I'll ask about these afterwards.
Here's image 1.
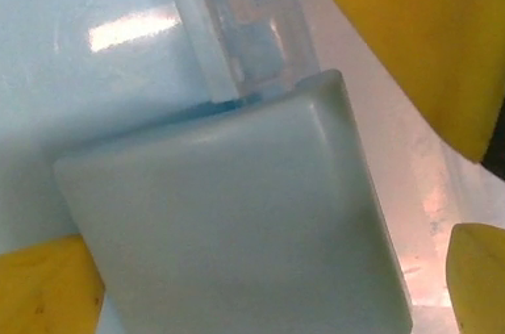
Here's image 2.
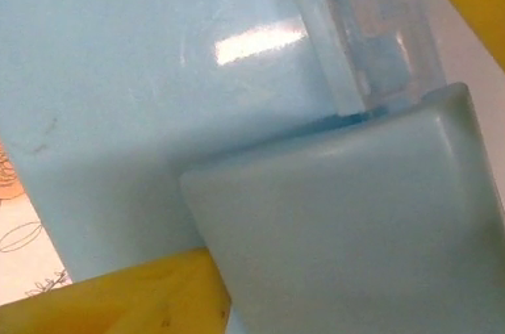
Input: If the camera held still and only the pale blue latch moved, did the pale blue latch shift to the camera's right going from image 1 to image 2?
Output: yes
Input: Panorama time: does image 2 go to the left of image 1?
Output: yes
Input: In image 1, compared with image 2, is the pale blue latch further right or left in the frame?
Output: left
